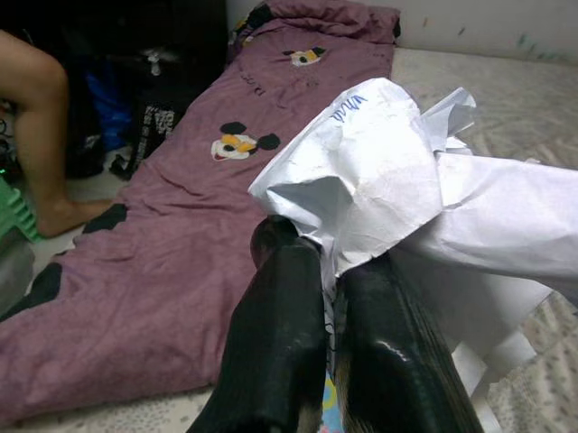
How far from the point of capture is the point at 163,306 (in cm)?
37.5

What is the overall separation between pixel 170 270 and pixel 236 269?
0.08m

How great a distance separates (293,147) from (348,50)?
42.17 inches

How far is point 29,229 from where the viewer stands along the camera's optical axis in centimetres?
101.4

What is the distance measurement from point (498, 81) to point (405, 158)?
3.740 ft

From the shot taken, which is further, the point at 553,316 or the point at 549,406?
the point at 553,316

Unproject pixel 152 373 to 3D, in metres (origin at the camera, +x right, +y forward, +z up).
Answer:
(-0.131, 0.351, -0.154)

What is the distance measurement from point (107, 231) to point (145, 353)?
0.811 ft

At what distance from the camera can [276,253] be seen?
0.225 ft

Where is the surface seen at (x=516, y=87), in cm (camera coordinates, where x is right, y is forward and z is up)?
(61.2, 98.5, 34.1)

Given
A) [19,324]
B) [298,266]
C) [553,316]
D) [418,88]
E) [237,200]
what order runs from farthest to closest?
[418,88]
[237,200]
[553,316]
[19,324]
[298,266]

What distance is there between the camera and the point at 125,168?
122.2 centimetres

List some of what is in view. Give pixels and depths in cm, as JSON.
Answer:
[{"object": "crumpled white paper", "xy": [406, 188], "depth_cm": 7.0}]

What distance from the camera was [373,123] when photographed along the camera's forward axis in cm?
8.4

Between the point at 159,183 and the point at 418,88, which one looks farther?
the point at 418,88

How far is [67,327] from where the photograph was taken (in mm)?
358

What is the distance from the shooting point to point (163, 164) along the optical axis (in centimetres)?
67.1

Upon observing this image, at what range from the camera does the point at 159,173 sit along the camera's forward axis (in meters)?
0.65
